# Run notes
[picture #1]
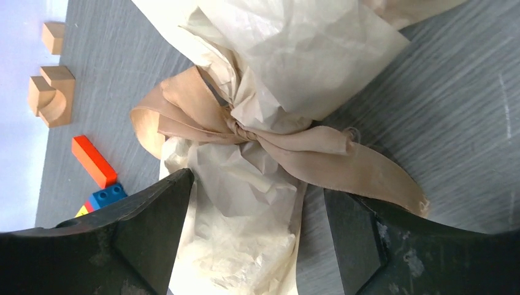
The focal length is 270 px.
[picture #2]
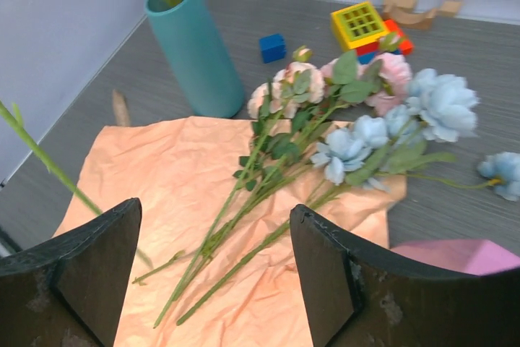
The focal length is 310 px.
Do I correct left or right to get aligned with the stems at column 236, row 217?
Relative to the gripper, the stems at column 236, row 217 is on the right.
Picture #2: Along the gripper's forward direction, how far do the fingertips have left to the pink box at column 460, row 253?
The along-axis distance from the fingertips to the pink box at column 460, row 253 works out to 1.1 cm.
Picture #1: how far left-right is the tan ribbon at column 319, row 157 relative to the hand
The side-to-side move that centers the gripper on the tan ribbon at column 319, row 157 is 2.9 cm right.
